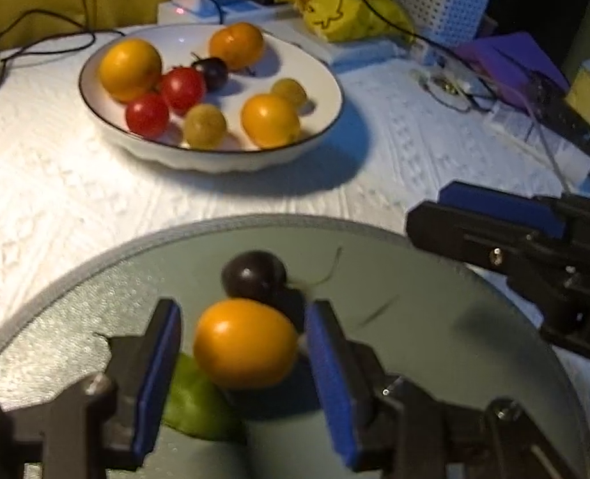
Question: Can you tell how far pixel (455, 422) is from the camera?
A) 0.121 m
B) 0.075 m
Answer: B) 0.075 m

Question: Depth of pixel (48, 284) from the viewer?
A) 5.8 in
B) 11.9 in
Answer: A) 5.8 in

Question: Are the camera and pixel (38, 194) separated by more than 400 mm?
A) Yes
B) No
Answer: B) No

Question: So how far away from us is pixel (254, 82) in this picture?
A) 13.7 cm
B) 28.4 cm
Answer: B) 28.4 cm

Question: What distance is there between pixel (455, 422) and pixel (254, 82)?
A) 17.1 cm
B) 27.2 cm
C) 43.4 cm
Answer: B) 27.2 cm

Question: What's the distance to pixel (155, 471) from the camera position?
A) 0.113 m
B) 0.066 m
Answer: A) 0.113 m

